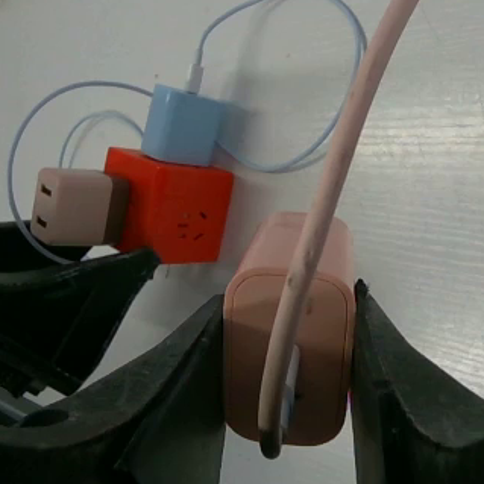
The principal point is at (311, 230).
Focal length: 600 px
Query: Roughly where is the blue charger relative to the camera, in mm? Use x right, y down, z forward for the axes and give x, y, z.
Result: (-74, -65, 352)
